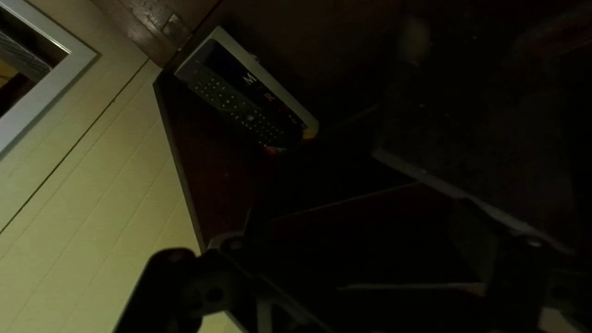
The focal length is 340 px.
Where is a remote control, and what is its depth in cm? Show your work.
Location: (231, 106)
Edge pixels: (190, 75), (290, 145)
Size in pixels = sqrt((290 - 190)**2 + (145 - 75)**2) = 122 px
Actual size ~ 16.4 cm
Distance = focal length * actual size / size in pixels = 340 * 16.4 / 122 = 45.7 cm
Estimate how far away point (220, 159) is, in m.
0.548
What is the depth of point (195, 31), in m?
0.444
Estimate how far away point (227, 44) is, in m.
0.422
